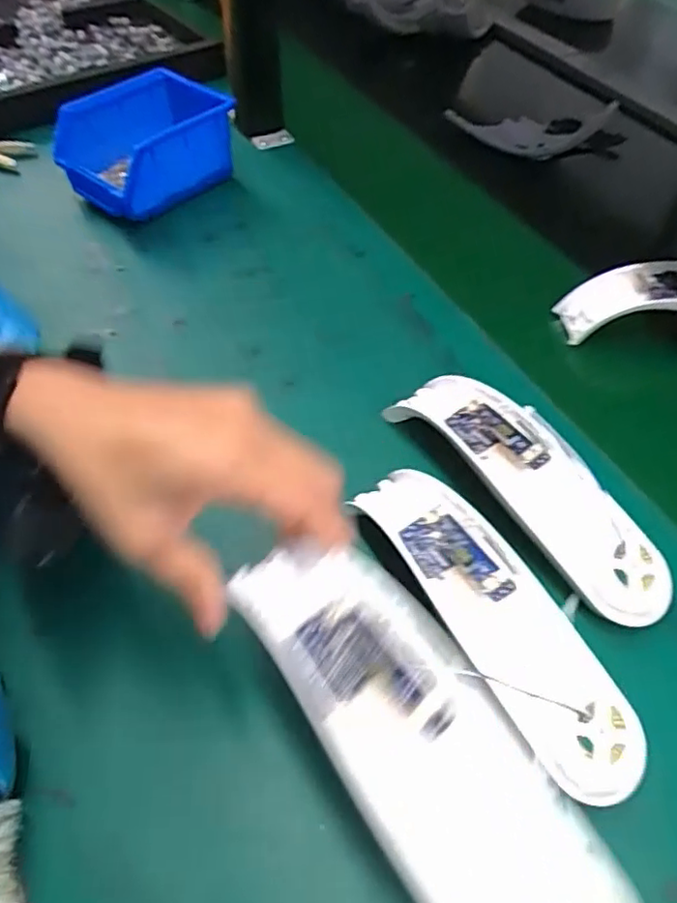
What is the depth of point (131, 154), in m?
0.53
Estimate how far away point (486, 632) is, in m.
0.30
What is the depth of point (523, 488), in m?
0.35
